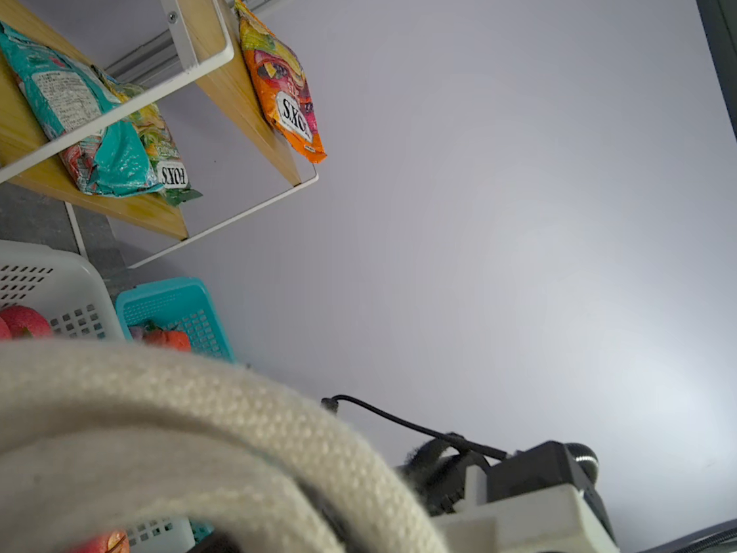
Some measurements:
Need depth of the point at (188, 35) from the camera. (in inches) About 12 inches
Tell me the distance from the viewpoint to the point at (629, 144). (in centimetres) About 73 centimetres
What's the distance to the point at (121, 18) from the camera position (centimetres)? About 64 centimetres
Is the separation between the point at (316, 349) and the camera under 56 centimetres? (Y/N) N
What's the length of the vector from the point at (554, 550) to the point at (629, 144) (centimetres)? About 73 centimetres
